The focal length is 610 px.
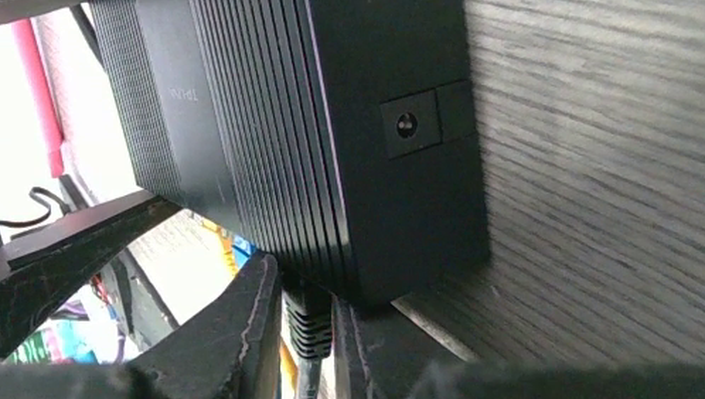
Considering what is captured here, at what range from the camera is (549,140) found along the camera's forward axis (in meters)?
0.093

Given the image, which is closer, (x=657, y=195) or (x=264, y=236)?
(x=657, y=195)

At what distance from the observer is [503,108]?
0.098 metres

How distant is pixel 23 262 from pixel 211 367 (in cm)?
11.4

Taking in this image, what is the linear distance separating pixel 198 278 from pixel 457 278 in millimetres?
194

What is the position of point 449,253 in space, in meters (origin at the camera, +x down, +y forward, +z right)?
(0.009, 0.106, 0.016)

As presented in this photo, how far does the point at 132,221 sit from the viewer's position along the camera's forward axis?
187 millimetres

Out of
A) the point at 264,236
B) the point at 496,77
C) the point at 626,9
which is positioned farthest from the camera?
the point at 264,236

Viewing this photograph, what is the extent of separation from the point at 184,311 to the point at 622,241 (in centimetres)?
28.7

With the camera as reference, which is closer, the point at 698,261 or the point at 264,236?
the point at 698,261

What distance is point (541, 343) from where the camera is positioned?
10.8 centimetres

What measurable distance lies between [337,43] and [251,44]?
2.3 centimetres

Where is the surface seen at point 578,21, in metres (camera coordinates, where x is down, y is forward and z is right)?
(-0.024, 0.083, 0.030)

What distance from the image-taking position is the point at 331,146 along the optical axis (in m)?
0.092

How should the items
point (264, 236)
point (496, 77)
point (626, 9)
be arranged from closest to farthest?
point (626, 9) → point (496, 77) → point (264, 236)

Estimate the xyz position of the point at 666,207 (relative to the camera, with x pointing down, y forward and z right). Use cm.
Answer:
(0.1, 8.1, 4.0)

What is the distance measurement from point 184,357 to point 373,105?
45 mm

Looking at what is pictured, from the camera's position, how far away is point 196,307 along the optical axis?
1.023 feet

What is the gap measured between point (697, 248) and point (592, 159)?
0.058 ft

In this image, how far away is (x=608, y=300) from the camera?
0.093m

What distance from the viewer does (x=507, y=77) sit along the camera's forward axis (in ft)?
0.313

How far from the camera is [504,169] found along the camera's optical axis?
0.335 feet
